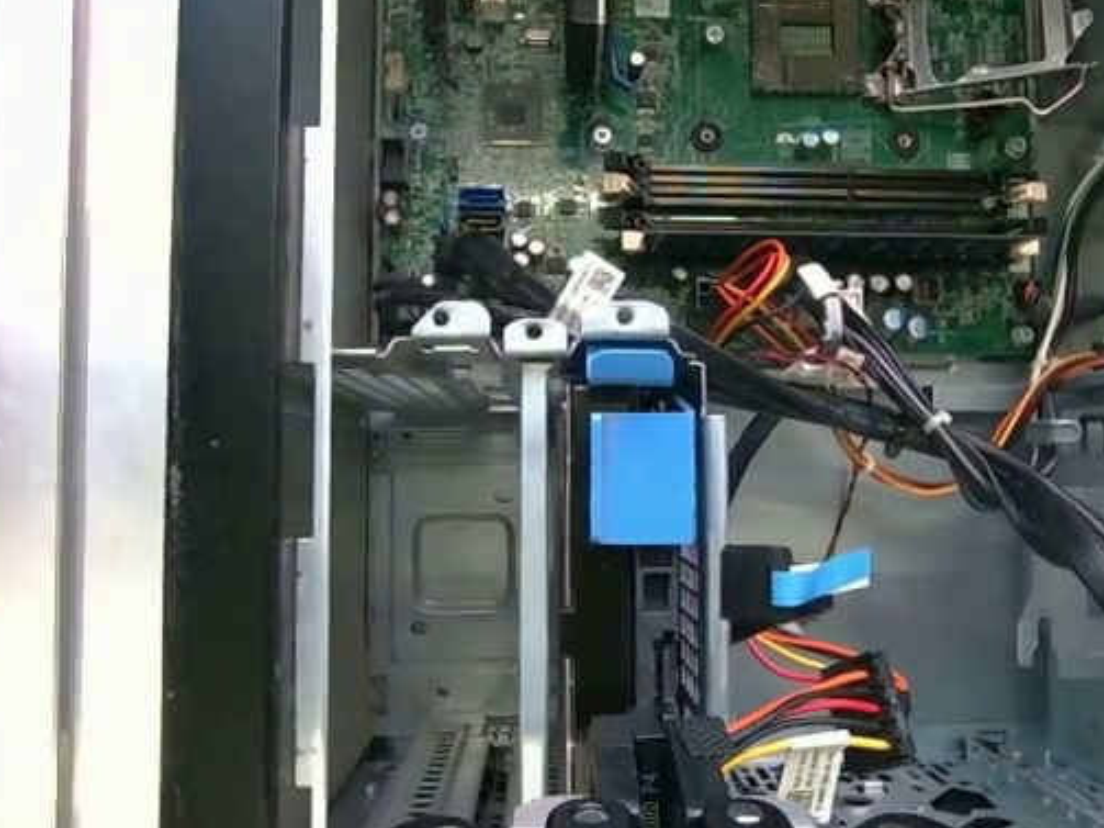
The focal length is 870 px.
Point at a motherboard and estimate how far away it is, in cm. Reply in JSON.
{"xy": [641, 66], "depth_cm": 31.4}
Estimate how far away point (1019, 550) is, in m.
0.34
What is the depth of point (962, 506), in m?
0.34
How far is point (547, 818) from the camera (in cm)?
11.4
